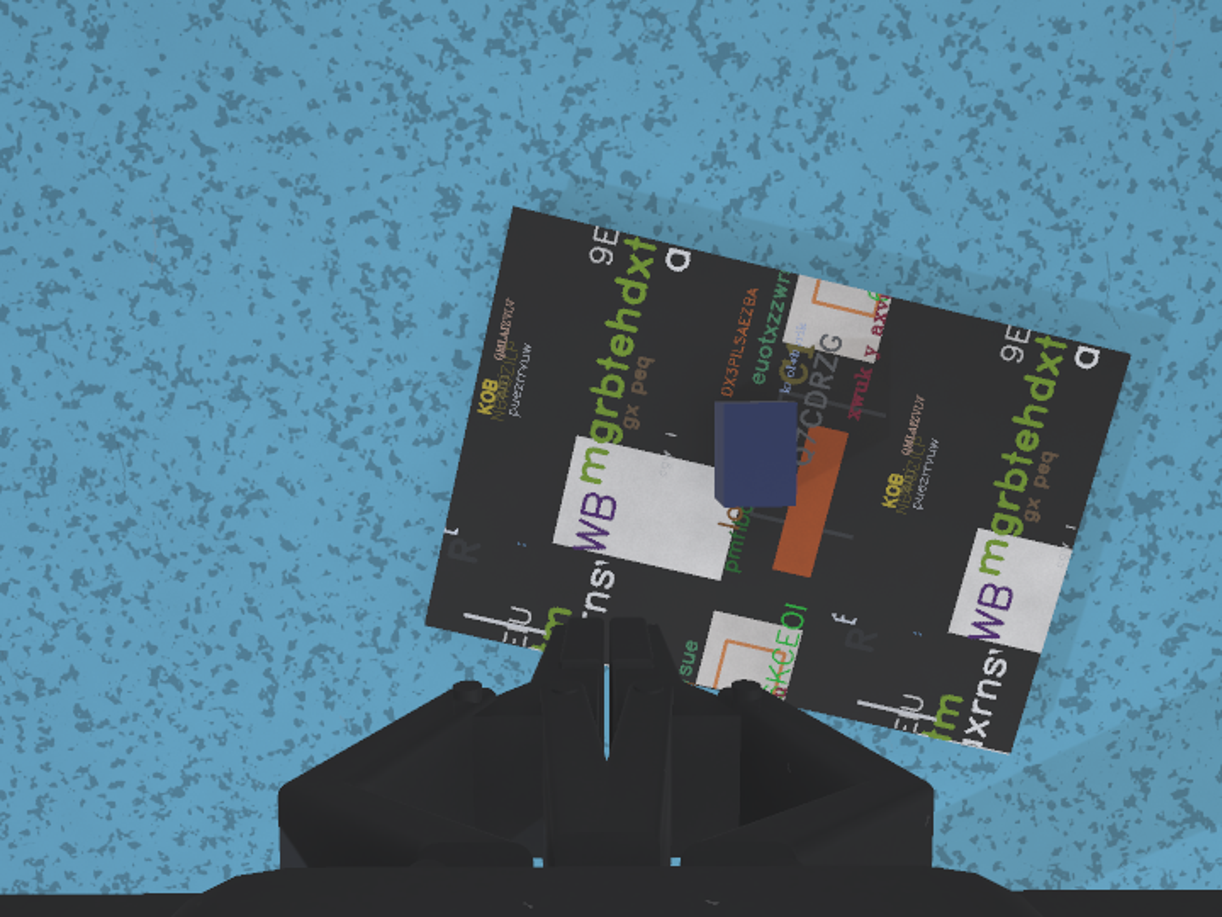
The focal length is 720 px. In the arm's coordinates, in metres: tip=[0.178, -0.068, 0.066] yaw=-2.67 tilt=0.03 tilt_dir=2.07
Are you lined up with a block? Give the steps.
Block: at (756, 454)
Spot straight below the gripper: (606, 550)
Error right in the image ≈ 0.050 m
Error up in the image ≈ 0.039 m
Image right, in the arm's axes = (cos(yaw), sin(yaw)) = (cos(-2.67), sin(-2.67)) = (-0.891, -0.454)
Image up, in the arm's axes = (-sin(yaw), cos(yaw)) = (0.454, -0.891)
Move = error right × image right + error up × image up = 0.050 × (-0.891, -0.454) + 0.039 × (0.454, -0.891) = (-0.027, -0.057) m
Target = tip + move = (0.178, -0.068) + (-0.027, -0.057) = (0.151, -0.125) m
Distance to move = √((-0.027)² + (-0.057)²) = 0.063 m
Lined up (within 0.02 m)? 0.063 ≥ 0.02, so no
